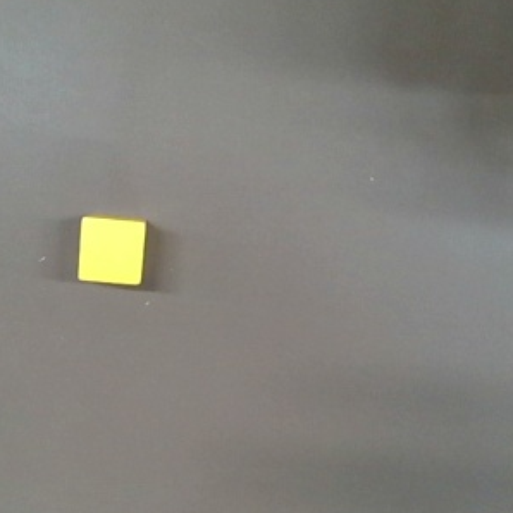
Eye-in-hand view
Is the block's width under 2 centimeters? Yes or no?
No

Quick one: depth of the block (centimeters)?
51.9 centimeters

